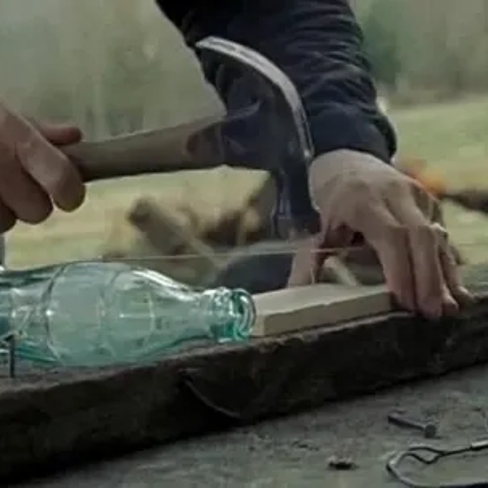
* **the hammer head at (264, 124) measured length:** 13 centimeters
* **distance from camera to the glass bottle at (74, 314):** 154 centimeters
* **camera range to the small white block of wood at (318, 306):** 166 centimeters
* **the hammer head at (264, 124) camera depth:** 160 centimeters
